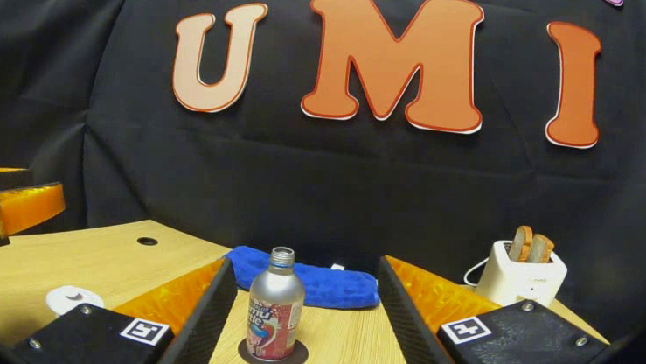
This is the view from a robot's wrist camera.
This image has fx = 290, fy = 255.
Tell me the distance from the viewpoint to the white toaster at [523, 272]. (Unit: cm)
about 30.2 cm

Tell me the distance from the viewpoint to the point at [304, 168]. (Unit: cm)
about 57.0 cm

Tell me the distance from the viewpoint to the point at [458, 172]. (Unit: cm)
about 47.4 cm

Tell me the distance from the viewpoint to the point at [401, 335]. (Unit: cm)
about 10.2 cm

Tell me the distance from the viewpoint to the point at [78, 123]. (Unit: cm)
about 69.8 cm

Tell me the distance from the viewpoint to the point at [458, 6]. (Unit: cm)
about 40.4 cm

